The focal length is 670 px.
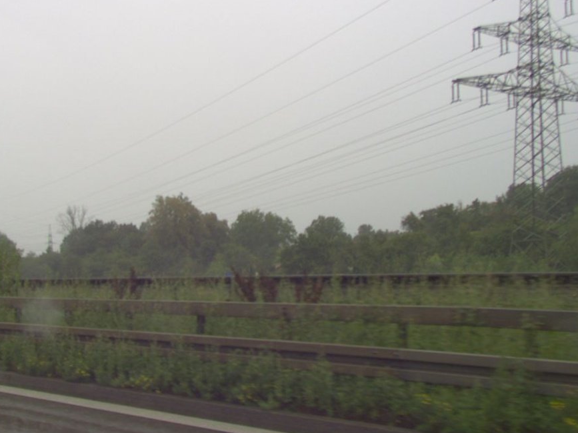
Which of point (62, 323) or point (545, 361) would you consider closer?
point (545, 361)

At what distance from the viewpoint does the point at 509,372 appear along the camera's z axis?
6194 millimetres

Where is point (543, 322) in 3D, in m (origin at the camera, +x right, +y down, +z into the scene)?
(2.18, 0.92, 6.30)

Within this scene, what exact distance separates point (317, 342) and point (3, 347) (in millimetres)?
5671

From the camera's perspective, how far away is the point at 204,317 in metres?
8.62

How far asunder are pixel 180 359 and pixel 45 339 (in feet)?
9.56

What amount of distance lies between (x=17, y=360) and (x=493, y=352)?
686 centimetres

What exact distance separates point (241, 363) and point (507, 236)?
7246 centimetres

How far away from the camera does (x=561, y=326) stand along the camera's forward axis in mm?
6330

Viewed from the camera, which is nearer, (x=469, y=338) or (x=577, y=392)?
(x=577, y=392)

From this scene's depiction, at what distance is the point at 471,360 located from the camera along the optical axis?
6.46 m

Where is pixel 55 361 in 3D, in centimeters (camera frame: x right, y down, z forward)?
(-346, 208, 935)

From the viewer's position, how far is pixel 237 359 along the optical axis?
761cm

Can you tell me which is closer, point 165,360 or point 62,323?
point 165,360

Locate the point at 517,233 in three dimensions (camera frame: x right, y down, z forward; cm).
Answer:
(2376, 193, 7687)

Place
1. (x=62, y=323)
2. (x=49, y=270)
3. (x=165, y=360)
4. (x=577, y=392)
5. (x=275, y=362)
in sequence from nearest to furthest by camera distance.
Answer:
(x=577, y=392), (x=275, y=362), (x=165, y=360), (x=62, y=323), (x=49, y=270)

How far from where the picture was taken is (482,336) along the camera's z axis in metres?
6.89

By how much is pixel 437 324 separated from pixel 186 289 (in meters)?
4.35

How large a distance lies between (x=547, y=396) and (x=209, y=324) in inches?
158

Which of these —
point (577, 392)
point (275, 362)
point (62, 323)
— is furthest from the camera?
point (62, 323)

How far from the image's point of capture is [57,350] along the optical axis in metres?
9.21

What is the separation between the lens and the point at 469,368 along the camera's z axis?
6.51 metres

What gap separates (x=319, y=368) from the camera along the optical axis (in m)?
7.16
